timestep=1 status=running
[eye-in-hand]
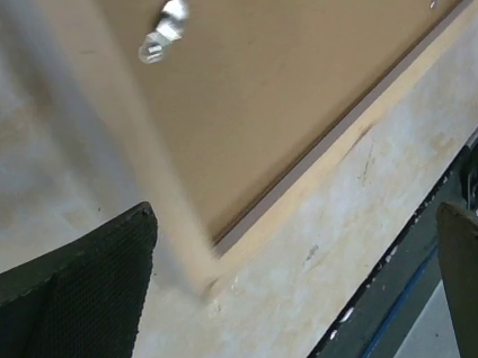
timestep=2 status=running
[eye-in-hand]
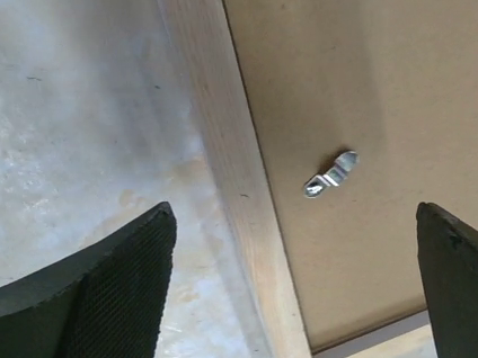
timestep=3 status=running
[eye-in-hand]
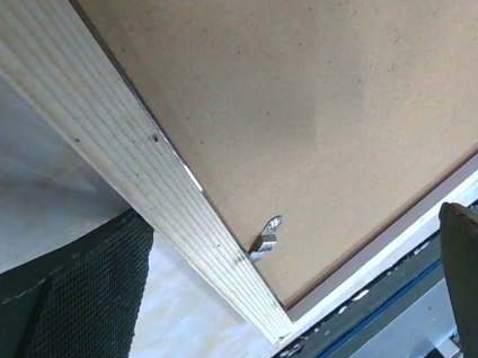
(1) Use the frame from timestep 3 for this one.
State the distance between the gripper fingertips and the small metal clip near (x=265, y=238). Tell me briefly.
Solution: It's 5.6 centimetres.
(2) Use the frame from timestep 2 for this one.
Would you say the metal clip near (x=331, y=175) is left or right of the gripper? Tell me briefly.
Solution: Looks like right.
